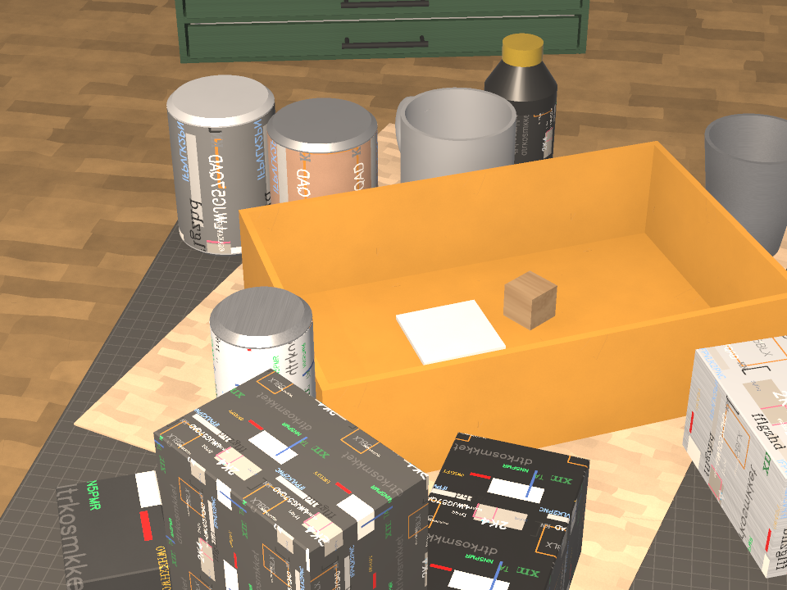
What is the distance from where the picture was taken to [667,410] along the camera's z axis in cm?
89.0

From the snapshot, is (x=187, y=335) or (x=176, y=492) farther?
(x=187, y=335)

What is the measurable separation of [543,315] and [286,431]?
1.254ft

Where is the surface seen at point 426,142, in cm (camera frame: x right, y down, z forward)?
(2.3, -10.4, 101.0)

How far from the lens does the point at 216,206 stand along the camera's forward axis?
102.0 cm

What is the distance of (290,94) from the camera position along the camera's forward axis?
104.65 inches

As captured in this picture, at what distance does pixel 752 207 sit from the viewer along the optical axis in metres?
1.008

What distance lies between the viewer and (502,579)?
2.272 feet

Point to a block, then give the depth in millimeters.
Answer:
(529, 300), 955 millimeters

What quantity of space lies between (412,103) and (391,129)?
0.507ft

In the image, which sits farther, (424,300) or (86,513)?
(424,300)

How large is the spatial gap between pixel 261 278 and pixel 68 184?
1548 mm

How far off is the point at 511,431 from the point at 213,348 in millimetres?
198

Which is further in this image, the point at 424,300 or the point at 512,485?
the point at 424,300

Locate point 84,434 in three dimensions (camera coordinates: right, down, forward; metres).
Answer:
(-0.186, 0.084, 0.887)

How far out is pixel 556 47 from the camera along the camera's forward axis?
277.4cm

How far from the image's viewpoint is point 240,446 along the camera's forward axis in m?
0.612

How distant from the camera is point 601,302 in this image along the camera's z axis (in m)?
0.993

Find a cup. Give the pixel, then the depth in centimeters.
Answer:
[750,180], 99.4 centimeters
